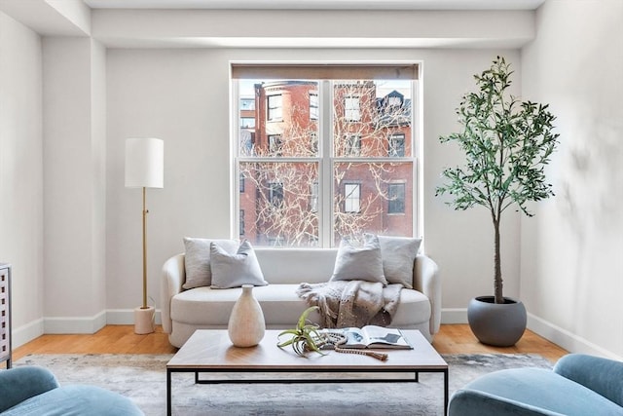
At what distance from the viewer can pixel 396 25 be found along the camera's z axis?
13.8ft

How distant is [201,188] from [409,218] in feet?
6.78

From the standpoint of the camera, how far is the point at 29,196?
13.1ft

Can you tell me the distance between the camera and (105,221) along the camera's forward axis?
4434mm

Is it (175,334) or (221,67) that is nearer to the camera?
(175,334)

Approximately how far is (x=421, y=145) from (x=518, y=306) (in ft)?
5.76

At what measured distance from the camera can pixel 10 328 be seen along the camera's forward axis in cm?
308

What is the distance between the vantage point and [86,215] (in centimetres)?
416

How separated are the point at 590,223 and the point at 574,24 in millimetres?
1568

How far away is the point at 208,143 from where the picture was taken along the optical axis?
4.46m

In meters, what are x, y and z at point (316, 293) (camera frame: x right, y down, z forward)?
(0.04, 0.67, 3.58)

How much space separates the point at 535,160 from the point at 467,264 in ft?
3.78

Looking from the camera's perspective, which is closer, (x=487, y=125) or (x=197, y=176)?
(x=487, y=125)

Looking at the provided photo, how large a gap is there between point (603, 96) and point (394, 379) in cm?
246

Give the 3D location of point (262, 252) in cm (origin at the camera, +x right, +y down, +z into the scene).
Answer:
(-45, 41, 425)

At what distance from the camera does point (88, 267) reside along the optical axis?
165 inches

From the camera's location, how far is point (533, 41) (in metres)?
4.25

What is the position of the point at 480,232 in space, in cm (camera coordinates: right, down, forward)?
(165, 24, 448)

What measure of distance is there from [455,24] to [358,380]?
129 inches

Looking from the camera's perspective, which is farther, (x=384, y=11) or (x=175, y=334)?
(x=384, y=11)

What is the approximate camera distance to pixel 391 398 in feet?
8.93
